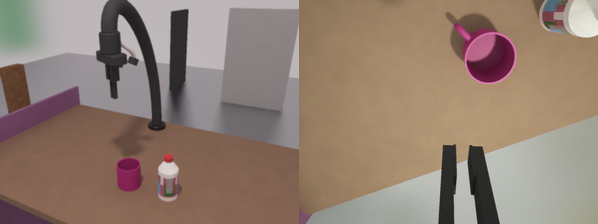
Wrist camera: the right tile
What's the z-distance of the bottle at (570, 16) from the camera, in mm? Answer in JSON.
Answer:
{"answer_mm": 273}
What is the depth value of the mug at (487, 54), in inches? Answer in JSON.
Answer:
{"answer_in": 15.7}
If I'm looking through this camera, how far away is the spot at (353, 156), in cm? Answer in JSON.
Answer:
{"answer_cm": 52.7}
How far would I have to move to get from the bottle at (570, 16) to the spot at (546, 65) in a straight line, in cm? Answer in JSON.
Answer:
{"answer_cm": 14.6}
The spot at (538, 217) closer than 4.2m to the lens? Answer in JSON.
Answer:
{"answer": true}
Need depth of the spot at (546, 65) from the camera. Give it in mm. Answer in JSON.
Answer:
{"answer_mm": 410}
